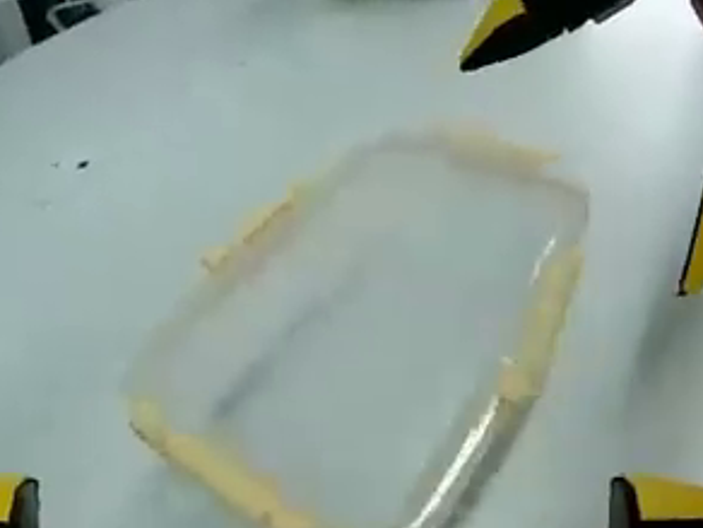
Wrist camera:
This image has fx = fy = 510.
what is distance between the spot at (x=352, y=425) and the spot at (x=193, y=136)
Answer in centimetres.

~29.5 cm

what is distance between the spot at (x=376, y=182) and the spot at (x=542, y=54)
Answer in centimetres.

~28.4 cm

what is distance between the spot at (x=477, y=304) and the spot at (x=689, y=307)
Answer in centimetres.

~12.0 cm

How far into the scene is the spot at (x=225, y=442), counting from the camera? Answer in centimetres.

~20.7 cm

Going by depth from the camera, is the spot at (x=477, y=304) the nearer one relative to the spot at (x=352, y=425)? (Y/N)

N

Looking at this photo, what's the depth of the spot at (x=689, y=307)? Answer in centimetres.

~23.0 cm

